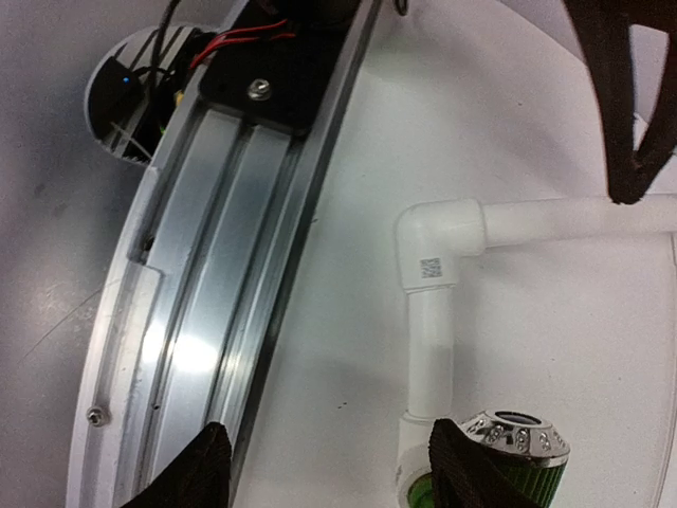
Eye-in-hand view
the depth at the spot at (x=596, y=31) (inches)? Just the number.
=> 2.4
Estimate the real-world distance between the spot at (x=596, y=31) and the spot at (x=130, y=339). Give it in inches. Just the number.
=> 8.6
Pick the farther one: the spot at (x=130, y=339) or the spot at (x=333, y=373).
=> spot at (x=333, y=373)
the spot at (x=119, y=321) further from lens than the spot at (x=216, y=445)
Reply YES or NO.
=> YES
